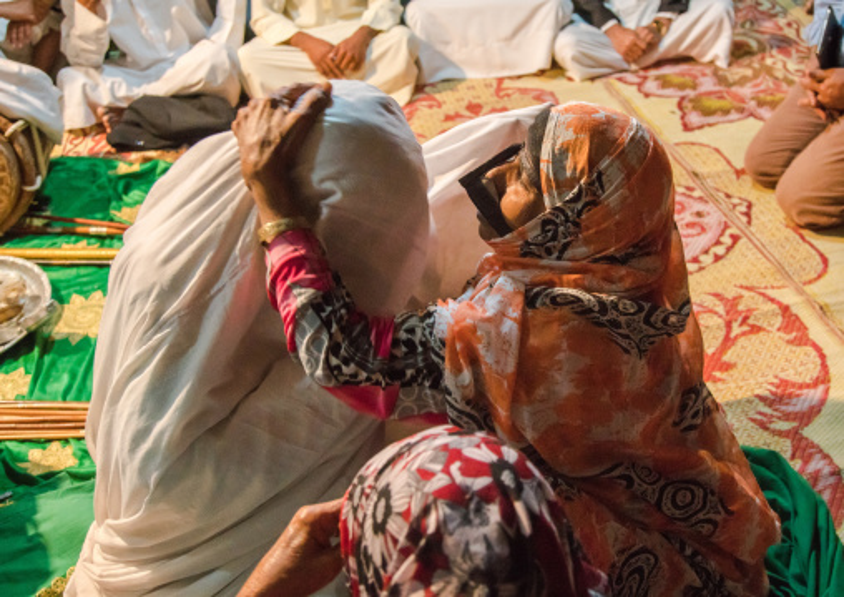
**Question:** What's the range from the camera to the beige trousers at column 299, row 67 (feet)? Round it.
**Answer:** roughly 13 feet

